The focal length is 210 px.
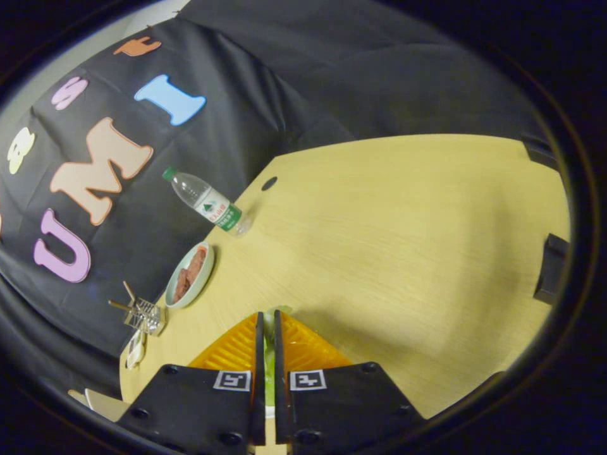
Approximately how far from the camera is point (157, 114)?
548mm

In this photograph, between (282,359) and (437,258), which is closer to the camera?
(282,359)

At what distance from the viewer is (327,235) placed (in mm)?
278

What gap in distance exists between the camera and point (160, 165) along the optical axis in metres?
0.60

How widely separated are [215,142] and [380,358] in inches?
34.05

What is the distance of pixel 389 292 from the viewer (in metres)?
0.17

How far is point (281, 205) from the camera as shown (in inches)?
16.90

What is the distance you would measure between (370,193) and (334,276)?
0.15 meters

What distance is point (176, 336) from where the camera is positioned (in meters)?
0.32

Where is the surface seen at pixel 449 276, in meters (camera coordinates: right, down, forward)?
(0.130, 0.046, 0.144)

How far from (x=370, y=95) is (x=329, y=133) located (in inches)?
13.56

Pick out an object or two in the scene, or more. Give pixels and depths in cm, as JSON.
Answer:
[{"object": "table", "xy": [401, 253], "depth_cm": 19.2}]

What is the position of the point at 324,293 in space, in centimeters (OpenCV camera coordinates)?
(2.4, 8.2, 21.5)

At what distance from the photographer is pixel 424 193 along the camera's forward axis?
0.22 metres

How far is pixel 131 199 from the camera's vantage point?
0.56 m

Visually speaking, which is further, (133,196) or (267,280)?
(133,196)

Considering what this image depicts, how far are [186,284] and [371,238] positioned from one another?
1.406ft

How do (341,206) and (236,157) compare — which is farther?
(236,157)
